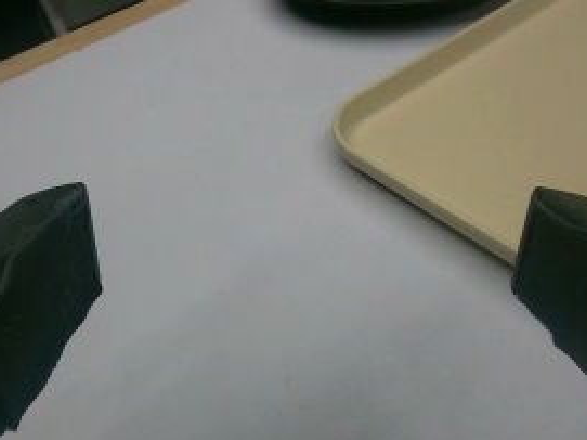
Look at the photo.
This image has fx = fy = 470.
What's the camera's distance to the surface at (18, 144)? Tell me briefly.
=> The surface at (18, 144) sits 279 mm from the camera.
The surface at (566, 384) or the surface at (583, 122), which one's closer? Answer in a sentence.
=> The surface at (583, 122) and the surface at (566, 384) differ in depth, and the closer of them is the surface at (566, 384).
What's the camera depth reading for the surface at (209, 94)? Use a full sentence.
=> The distance from the camera to the surface at (209, 94) comes out to 295 mm.
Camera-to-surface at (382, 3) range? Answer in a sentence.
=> The estimated depth of the surface at (382, 3) from the camera is 332 mm.
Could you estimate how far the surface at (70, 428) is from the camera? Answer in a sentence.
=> From where the picture was taken, the surface at (70, 428) is about 149 mm away.
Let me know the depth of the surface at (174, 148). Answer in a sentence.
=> The z-distance from the camera to the surface at (174, 148) is 257 mm.
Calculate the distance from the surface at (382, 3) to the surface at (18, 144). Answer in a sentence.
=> The distance of the surface at (382, 3) from the surface at (18, 144) is about 258 mm.
